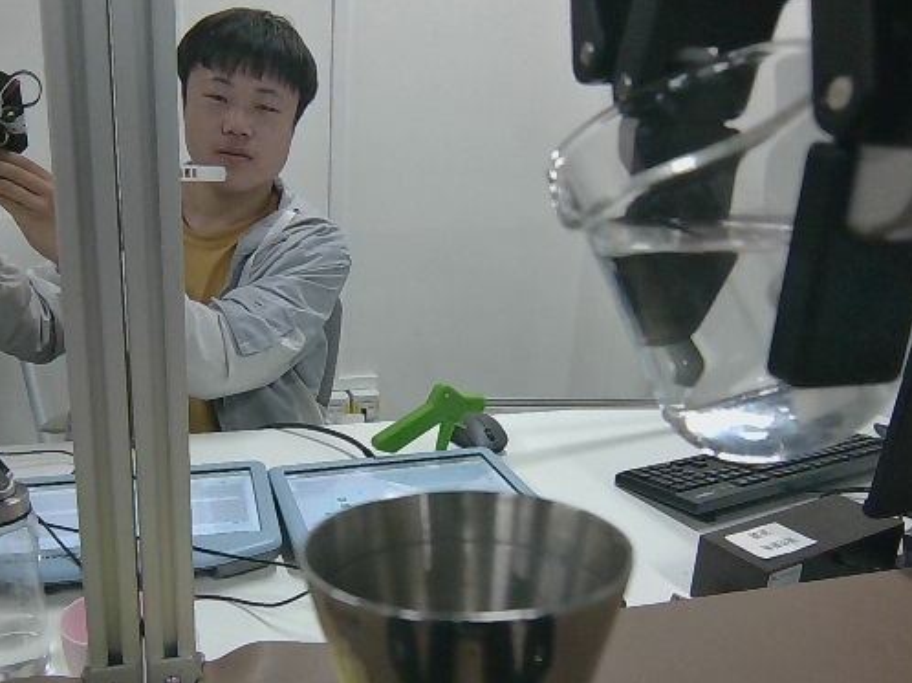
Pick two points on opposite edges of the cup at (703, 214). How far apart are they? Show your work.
True span: about 8.4 cm
Opposite edges: (669, 79), (766, 458)
Span in the image = sqrt((766 - 669)^2 + (458 - 79)^2) = 391 px
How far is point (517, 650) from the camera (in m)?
0.190
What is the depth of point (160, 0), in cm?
41.3
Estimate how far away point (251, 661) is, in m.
0.552
